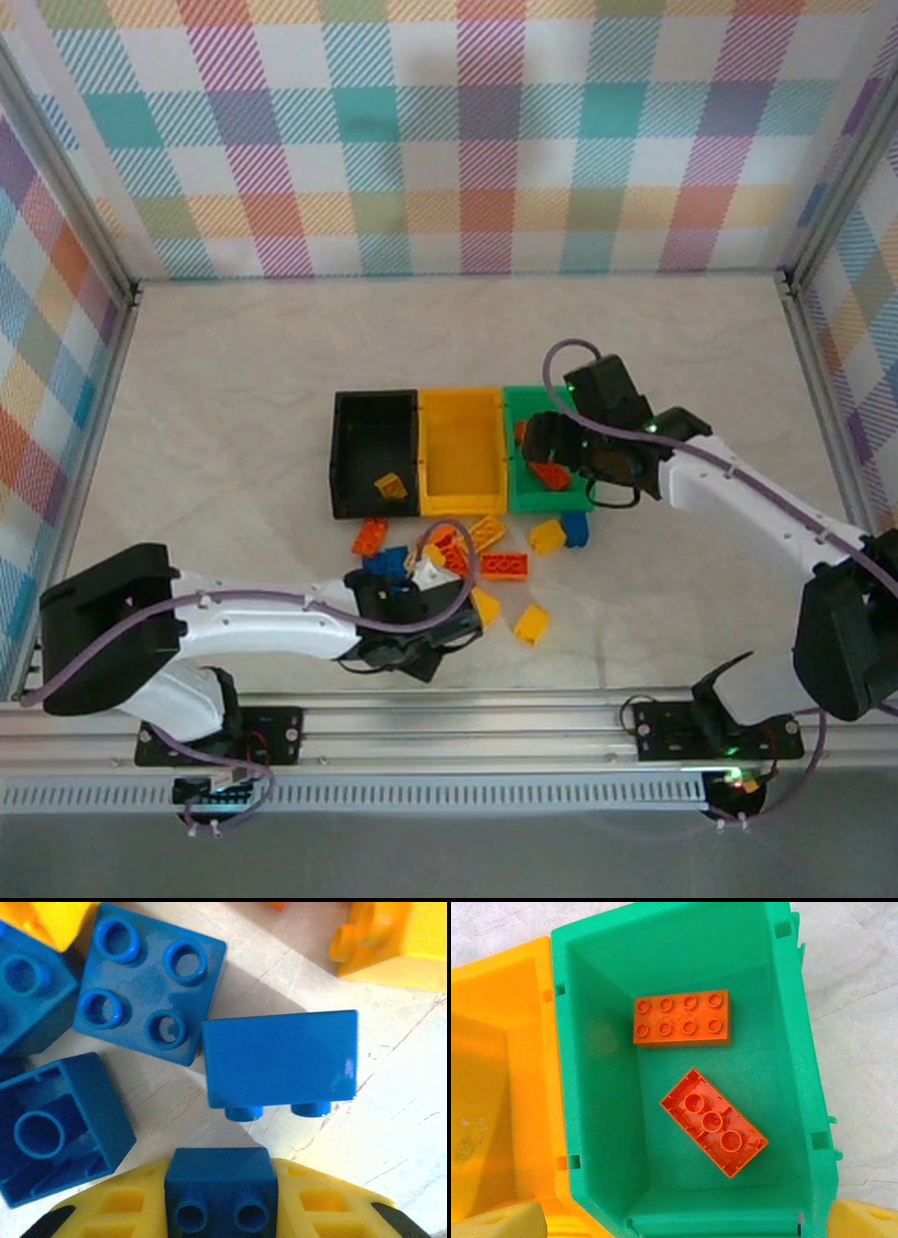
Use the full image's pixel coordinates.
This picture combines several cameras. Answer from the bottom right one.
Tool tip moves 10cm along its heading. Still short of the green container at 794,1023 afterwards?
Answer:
no
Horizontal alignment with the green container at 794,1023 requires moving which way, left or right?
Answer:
Going by the photo, right.
